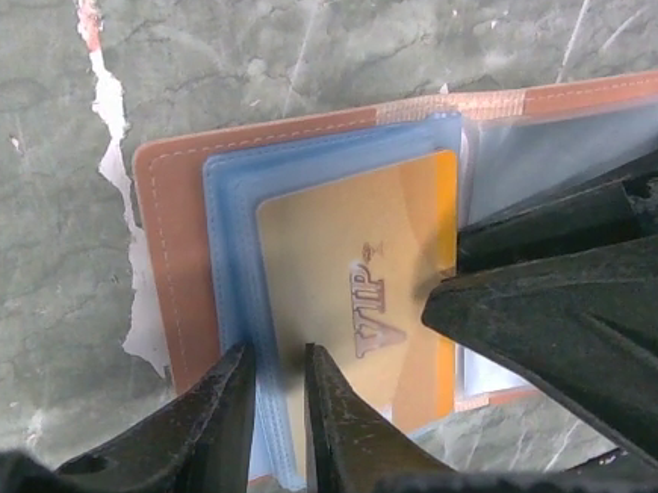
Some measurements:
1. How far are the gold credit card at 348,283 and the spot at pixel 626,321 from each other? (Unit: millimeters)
63 mm
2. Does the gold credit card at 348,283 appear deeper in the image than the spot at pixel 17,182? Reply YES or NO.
YES
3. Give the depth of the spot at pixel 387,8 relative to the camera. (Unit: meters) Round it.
0.14 m
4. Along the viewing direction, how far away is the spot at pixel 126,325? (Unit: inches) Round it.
5 in
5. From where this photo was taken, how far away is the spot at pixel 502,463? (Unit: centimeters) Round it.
23 cm
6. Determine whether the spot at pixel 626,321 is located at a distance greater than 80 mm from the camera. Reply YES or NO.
YES
